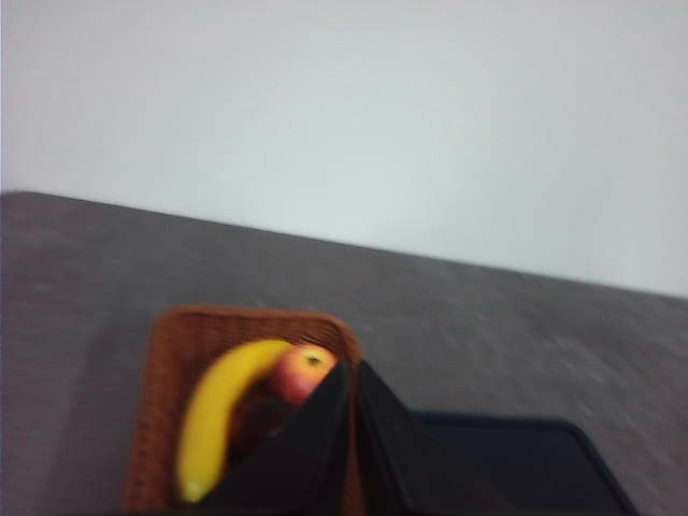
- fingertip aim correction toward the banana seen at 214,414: Left 111 mm / down 184 mm
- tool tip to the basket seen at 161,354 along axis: 257 mm
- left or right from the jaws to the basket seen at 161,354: Left
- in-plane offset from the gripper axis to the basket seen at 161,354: Left 163 mm / down 152 mm
